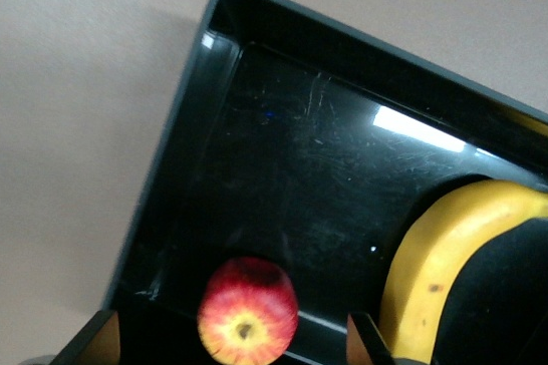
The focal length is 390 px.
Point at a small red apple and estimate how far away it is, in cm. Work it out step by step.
Location: (248, 313)
Edges: (203, 298), (295, 329)
Size in the image = √((295 - 203)² + (329 - 298)²) = 97 px
Actual size ≈ 6.4 cm
Distance from the camera = focal length · actual size / size in the image = 390 · 6.4 / 97 = 25.7 cm
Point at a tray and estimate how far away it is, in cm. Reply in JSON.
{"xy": [312, 136], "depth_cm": 28.4}
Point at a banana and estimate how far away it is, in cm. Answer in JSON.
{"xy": [478, 212], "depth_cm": 26.2}
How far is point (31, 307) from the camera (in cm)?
32.7
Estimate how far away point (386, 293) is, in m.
0.29
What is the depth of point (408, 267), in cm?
27.6
